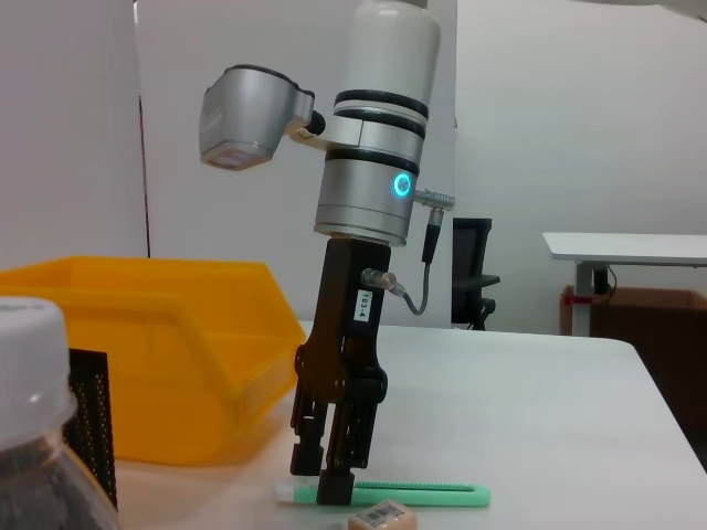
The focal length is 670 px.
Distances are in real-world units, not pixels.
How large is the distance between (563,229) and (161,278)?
7.805 ft

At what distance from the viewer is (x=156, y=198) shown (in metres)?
0.888

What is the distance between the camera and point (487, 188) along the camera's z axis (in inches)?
108.08

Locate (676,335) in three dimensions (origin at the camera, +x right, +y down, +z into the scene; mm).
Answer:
(1076, 219, 2215)

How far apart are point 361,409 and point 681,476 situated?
22.1 cm

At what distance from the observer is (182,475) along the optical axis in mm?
443

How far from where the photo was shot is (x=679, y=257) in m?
1.914

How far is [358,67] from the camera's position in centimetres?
37.7

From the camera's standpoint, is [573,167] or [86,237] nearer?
[86,237]

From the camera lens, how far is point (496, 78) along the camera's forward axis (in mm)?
2665

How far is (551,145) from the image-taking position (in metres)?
2.657

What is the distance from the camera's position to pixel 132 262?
56.8 centimetres

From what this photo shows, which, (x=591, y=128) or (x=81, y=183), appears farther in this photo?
(x=591, y=128)

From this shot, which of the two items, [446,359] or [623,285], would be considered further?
[623,285]

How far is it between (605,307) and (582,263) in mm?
285

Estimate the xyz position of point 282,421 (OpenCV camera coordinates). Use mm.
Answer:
(-50, 121, 530)

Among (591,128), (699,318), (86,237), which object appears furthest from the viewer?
(591,128)

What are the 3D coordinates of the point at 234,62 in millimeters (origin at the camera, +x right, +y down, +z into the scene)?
(-138, -256, 839)

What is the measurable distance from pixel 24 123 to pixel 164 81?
0.231m

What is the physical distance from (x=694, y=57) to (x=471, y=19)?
0.832 meters

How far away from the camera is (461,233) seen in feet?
7.168

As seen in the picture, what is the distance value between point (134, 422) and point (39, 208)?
13.23 inches

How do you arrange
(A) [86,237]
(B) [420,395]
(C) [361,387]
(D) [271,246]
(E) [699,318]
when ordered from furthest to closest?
(E) [699,318], (D) [271,246], (A) [86,237], (B) [420,395], (C) [361,387]
